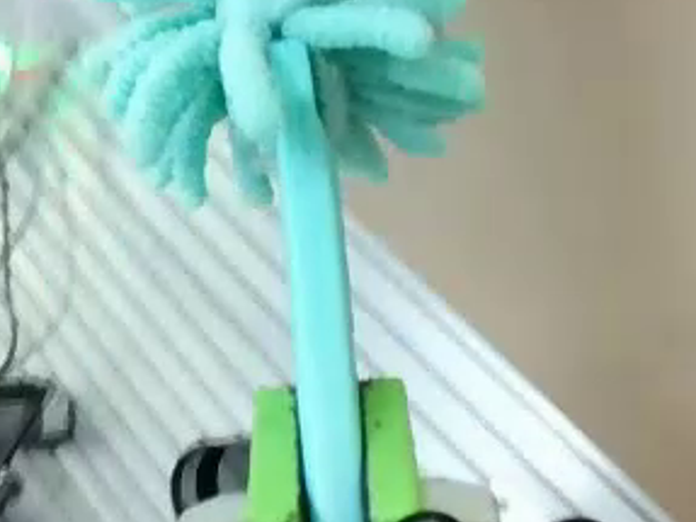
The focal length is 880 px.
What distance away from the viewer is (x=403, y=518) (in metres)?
0.111

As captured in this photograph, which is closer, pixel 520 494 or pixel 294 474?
pixel 294 474

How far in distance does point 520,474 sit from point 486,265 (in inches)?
7.58

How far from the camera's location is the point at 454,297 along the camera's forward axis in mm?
468

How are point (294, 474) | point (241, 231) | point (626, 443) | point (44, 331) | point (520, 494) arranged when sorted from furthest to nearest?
point (44, 331) → point (241, 231) → point (520, 494) → point (626, 443) → point (294, 474)

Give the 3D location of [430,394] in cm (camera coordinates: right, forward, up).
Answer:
(5.9, 62.2, -9.6)

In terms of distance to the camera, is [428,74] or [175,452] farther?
[175,452]

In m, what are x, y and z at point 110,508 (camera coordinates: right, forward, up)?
(-0.212, 0.752, -0.227)

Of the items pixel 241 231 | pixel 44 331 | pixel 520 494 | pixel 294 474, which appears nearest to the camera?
pixel 294 474

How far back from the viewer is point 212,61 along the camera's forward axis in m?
0.129

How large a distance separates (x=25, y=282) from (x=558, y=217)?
577 mm

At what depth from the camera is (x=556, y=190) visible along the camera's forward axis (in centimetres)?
44.4

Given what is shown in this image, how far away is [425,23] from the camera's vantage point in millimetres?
120

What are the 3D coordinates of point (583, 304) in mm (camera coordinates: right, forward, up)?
(120, 435, -23)

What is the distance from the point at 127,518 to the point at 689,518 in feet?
1.662

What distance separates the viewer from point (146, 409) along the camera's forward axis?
2.439 feet

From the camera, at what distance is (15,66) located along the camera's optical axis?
32.63 inches

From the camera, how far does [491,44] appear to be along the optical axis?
1.520 ft

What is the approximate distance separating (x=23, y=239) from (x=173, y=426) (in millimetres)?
260

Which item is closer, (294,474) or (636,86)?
(294,474)

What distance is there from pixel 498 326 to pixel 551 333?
2.9 cm

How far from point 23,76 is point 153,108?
0.776 m

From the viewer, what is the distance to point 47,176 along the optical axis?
2.686ft
